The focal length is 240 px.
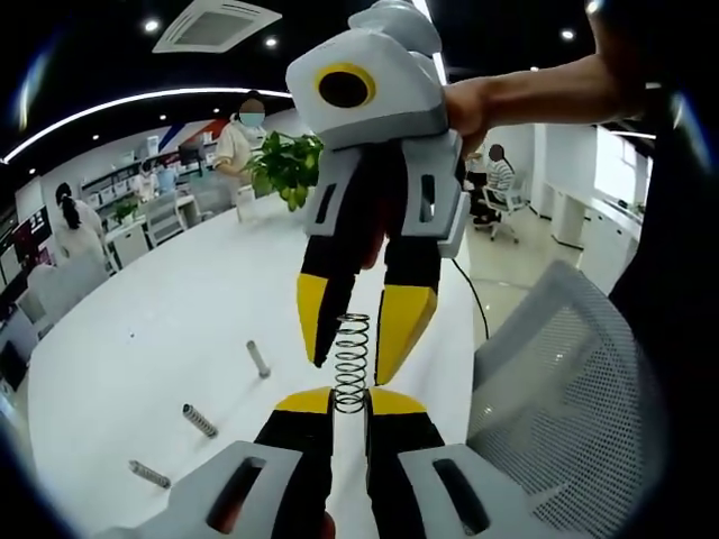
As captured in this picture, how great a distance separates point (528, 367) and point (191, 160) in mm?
4545

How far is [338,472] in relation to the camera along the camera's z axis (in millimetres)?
168

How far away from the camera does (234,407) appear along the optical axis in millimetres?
229

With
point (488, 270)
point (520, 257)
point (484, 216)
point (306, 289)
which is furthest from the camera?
point (484, 216)

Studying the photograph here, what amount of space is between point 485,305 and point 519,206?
178.2cm

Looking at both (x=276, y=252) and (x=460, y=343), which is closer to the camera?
(x=460, y=343)

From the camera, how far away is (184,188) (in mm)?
3463

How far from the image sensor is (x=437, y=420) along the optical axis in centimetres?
20.9

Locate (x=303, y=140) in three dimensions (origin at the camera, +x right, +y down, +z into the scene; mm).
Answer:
(-156, -435, 641)

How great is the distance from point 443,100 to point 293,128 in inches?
259.51

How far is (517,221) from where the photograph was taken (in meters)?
3.33

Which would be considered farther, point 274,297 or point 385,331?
point 274,297

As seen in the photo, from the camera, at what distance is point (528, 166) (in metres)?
3.64

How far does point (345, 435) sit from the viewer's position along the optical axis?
0.20m

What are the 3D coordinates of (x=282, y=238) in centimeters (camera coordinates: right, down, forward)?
(-21.5, -12.5, 68.7)

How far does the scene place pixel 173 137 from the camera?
354.7 centimetres

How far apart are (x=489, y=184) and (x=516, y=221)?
1512mm
